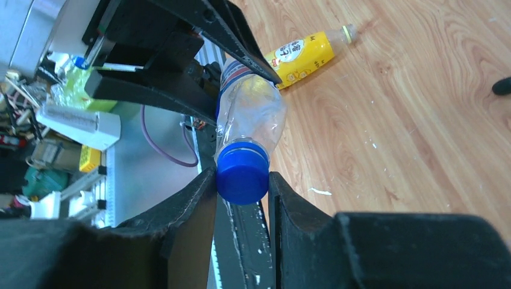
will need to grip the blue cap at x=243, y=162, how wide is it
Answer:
about 2.7 centimetres
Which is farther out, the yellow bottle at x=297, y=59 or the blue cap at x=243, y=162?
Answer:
the yellow bottle
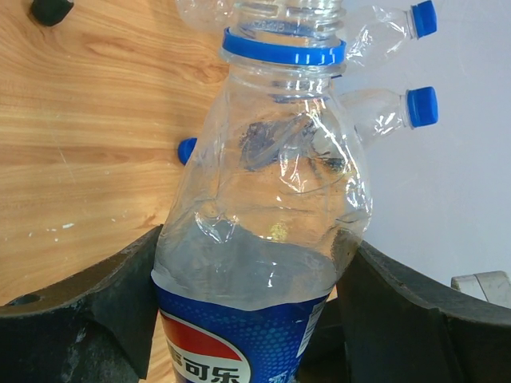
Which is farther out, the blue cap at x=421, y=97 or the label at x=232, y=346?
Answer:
the blue cap
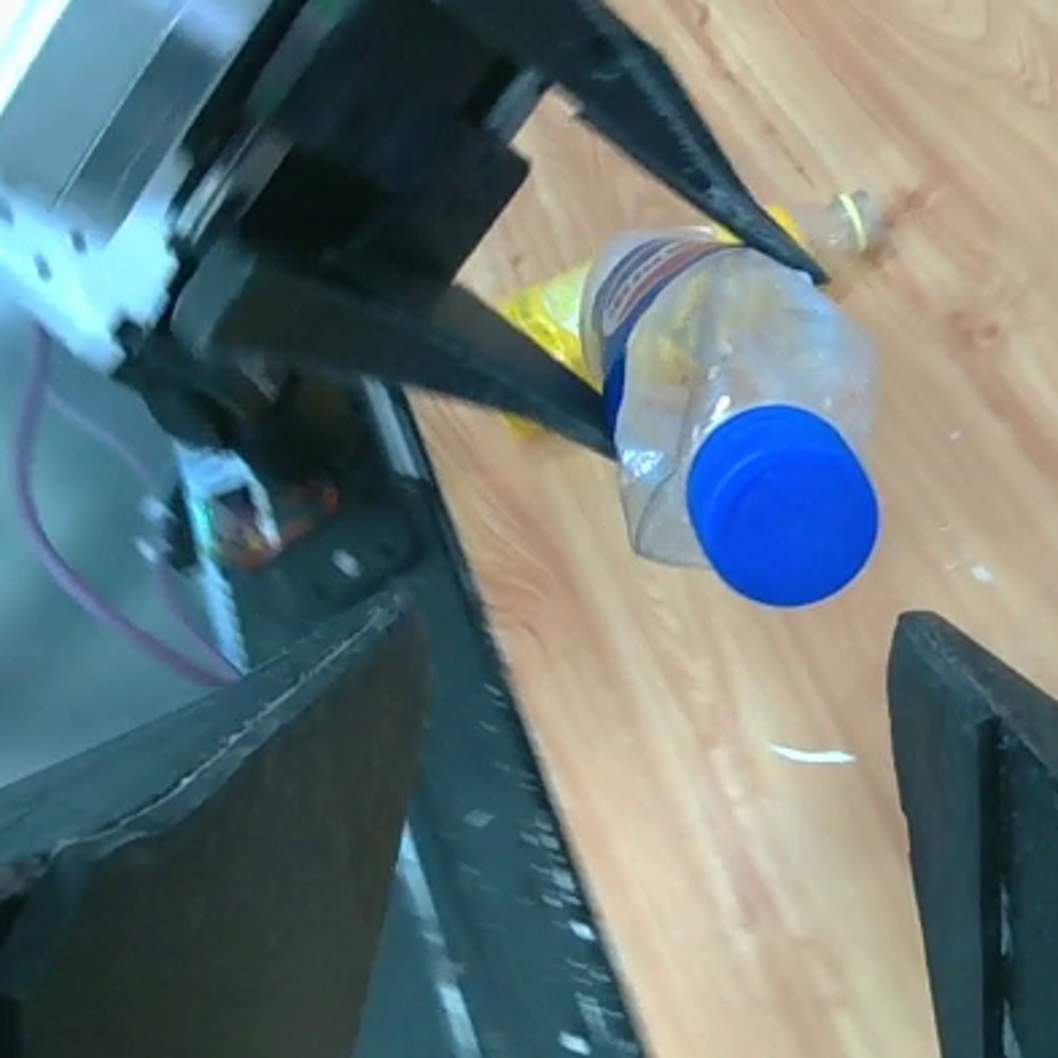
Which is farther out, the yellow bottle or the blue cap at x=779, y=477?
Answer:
the yellow bottle
